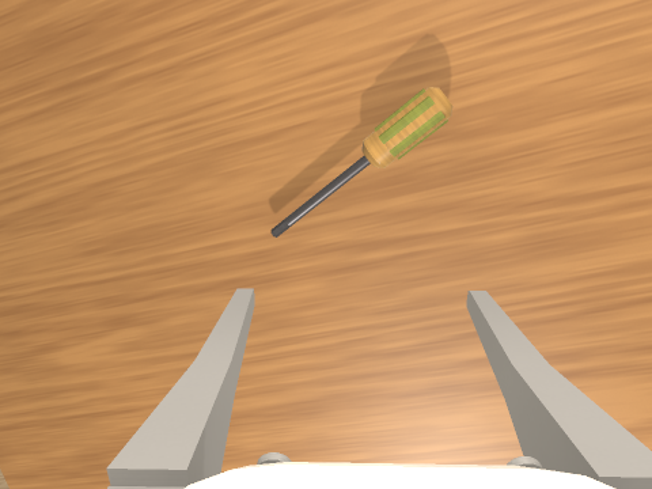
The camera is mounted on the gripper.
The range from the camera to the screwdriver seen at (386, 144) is 22 cm.
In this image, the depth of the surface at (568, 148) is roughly 22 cm.
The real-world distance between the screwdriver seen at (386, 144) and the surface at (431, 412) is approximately 14 cm.
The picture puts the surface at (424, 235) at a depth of 24 cm.
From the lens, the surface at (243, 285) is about 27 cm away.
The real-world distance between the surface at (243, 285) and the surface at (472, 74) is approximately 15 cm.
